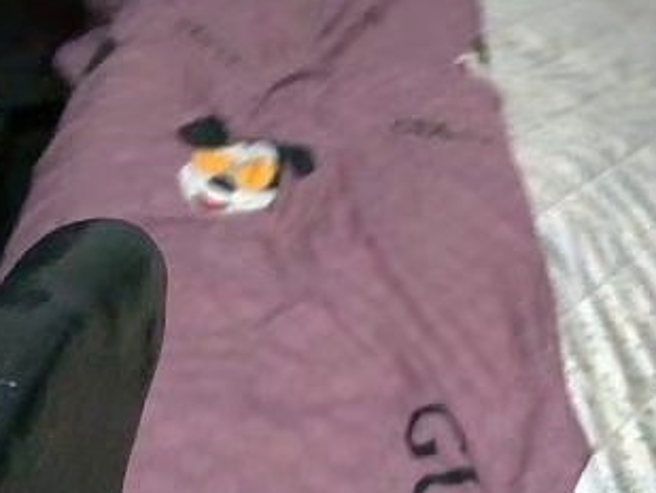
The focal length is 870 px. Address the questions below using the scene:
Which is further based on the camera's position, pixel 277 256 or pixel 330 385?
pixel 277 256

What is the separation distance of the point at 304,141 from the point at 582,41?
1.509 feet

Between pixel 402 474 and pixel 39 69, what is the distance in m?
0.778

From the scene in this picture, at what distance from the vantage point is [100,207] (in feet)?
2.257

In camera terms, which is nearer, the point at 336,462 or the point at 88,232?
the point at 88,232

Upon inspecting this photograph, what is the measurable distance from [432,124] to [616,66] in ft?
1.047

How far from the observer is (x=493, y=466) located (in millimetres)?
493

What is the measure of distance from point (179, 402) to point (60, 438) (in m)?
0.462

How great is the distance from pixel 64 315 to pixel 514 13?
1.096 m

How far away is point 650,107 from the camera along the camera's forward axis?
2.990 feet

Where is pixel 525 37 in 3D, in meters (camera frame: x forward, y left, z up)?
(1.040, -0.243, 0.257)

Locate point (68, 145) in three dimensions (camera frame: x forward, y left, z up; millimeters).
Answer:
(767, 225, 88)

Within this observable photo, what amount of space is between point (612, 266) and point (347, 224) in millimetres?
216

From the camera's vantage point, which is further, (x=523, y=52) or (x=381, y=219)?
(x=523, y=52)

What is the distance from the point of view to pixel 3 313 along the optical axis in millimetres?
76

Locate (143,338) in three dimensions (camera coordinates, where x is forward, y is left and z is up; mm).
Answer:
(96, 20, -10)

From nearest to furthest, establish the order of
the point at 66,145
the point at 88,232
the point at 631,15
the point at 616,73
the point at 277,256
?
the point at 88,232 < the point at 277,256 < the point at 66,145 < the point at 616,73 < the point at 631,15

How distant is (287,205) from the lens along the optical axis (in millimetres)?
696

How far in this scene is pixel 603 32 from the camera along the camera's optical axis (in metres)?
1.076

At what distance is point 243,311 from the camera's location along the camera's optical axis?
59.2 cm

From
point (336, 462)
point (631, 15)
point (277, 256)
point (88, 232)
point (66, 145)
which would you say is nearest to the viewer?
point (88, 232)

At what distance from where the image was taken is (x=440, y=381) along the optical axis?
1.791 ft

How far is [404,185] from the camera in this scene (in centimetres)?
72.7
